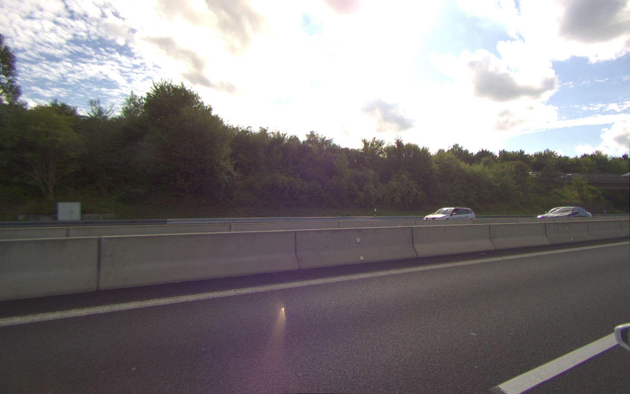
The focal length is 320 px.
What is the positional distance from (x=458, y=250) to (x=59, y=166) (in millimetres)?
25128

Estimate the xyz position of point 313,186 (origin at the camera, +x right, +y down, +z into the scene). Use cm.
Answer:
(-40, -125, 3119)

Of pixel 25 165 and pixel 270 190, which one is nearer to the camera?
pixel 25 165

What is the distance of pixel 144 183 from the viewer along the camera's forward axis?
25.2 m

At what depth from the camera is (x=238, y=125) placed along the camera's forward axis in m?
32.9

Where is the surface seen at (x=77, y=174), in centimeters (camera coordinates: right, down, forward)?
(-1767, -175, 2379)

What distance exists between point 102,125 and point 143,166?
17.4 feet

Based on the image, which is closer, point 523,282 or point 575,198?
point 523,282

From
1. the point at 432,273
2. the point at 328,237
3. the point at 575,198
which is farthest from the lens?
the point at 575,198

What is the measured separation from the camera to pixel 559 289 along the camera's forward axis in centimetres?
564

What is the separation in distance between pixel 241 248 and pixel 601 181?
96979 mm

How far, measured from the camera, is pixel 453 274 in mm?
6761

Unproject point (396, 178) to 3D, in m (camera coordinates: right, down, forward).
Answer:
(9.44, -2.43, 38.48)

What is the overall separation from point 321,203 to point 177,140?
13.9 m

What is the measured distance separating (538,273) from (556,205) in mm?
56445

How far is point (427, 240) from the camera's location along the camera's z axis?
29.6 feet

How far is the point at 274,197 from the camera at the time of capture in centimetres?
2928

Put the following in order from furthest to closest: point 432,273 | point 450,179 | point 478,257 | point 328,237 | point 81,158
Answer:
point 450,179, point 81,158, point 478,257, point 328,237, point 432,273

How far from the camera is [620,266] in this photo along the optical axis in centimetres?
782

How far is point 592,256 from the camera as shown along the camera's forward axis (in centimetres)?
919

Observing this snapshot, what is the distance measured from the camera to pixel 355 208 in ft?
108

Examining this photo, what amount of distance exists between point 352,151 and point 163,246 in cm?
3466

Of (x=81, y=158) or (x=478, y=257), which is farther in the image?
(x=81, y=158)
